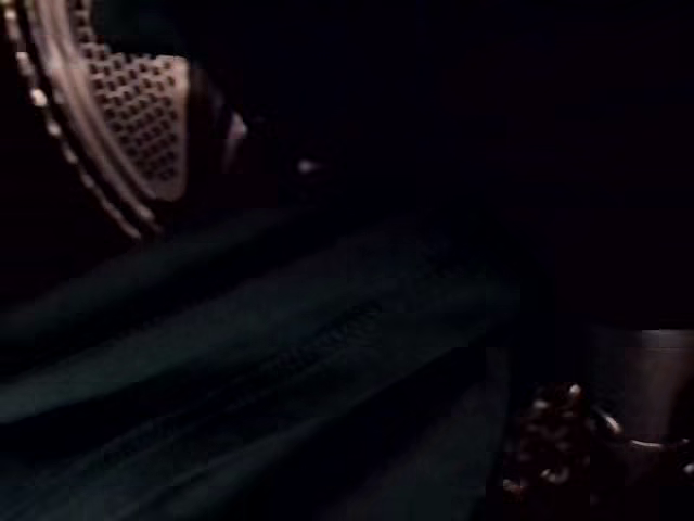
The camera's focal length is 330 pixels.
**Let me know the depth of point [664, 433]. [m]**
0.076 meters

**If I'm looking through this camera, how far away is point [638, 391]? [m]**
0.078 meters

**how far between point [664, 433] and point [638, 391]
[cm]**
1.1 centimeters

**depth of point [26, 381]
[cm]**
9.5 centimeters

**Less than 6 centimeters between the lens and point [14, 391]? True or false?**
false

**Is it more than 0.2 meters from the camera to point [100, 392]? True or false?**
false

